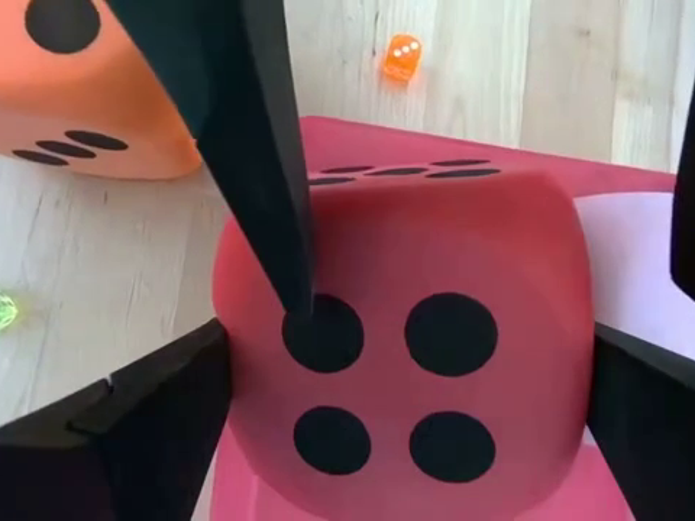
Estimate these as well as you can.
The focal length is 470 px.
- Is the claim 'the orange die at 403,55 is nearer the camera than the red die at 410,404' false?
- Yes.
- If a photographer sorted just the orange die at 403,55 and the red die at 410,404 into near and far layers, would the orange die at 403,55 go in the background or the foreground?
- The background.
